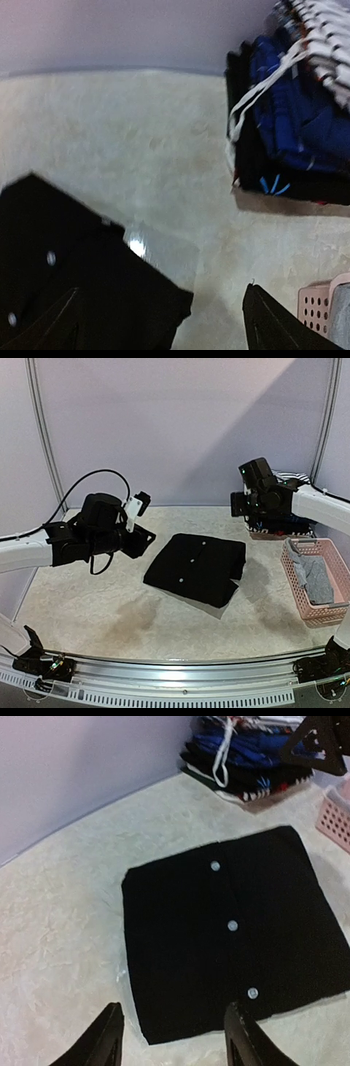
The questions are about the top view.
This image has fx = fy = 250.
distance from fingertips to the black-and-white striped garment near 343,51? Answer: 23 centimetres
